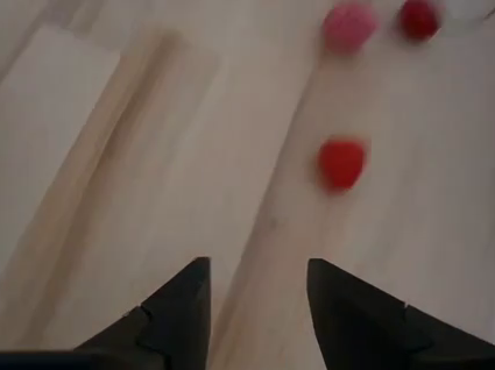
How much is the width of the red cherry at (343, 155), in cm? 2.2 centimetres
